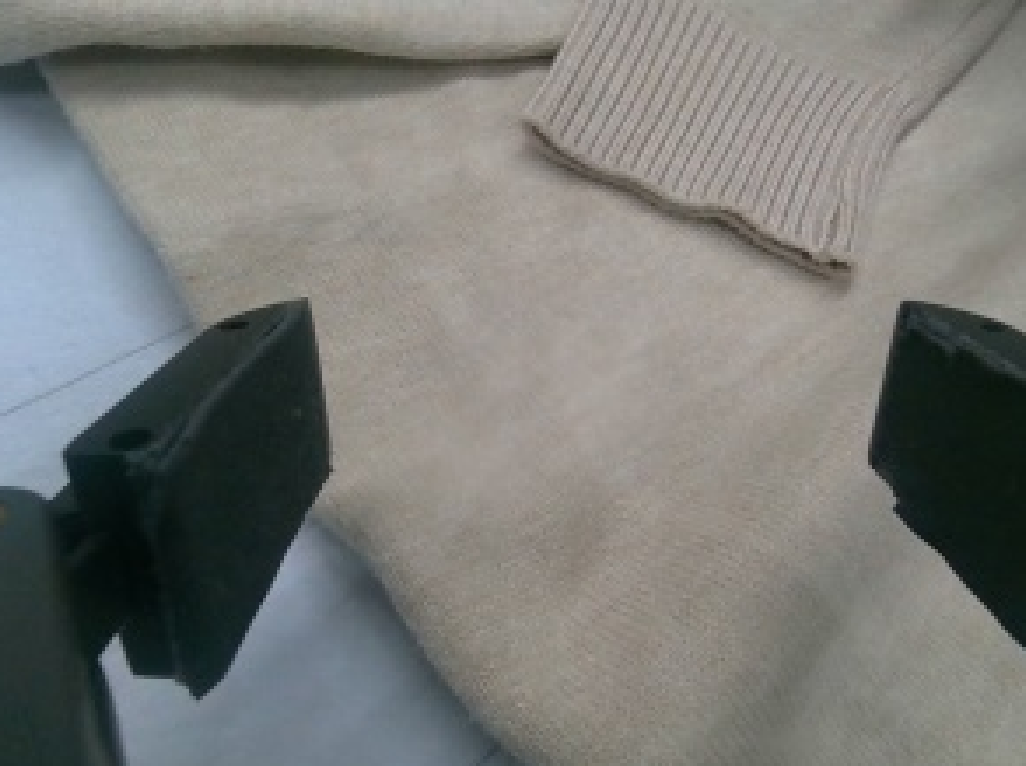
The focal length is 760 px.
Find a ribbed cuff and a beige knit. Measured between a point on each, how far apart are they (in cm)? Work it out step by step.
Ribbed cuff: at (754, 138), depth ≈ 17.9 cm
Beige knit: at (607, 501), depth ≈ 13.0 cm
Offset in the image plane ≈ 8.9 cm
Depth offset = 17.9 - 13.0 = 4.9 cm
Total distance = √(offset in the image plane² + depth offset²) = √(8.9² + 4.9²) = 10.2 cm
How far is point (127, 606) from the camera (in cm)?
7.3
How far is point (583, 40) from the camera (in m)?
0.179
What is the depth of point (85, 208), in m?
0.145
